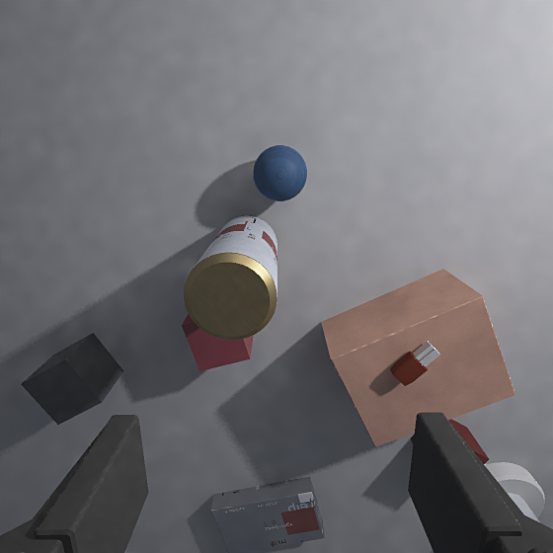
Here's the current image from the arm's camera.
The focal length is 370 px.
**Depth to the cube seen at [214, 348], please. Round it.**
~12 inches

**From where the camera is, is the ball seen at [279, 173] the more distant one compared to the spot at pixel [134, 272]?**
No

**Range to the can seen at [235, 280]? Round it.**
~8 inches

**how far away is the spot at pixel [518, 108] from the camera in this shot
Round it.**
~12 inches

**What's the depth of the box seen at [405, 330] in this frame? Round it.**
~11 inches

